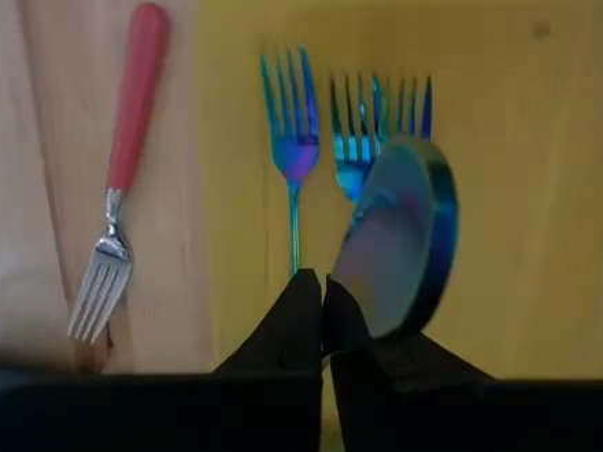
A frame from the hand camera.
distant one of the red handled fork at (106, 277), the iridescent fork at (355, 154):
red handled fork
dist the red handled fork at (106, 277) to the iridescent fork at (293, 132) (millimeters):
153
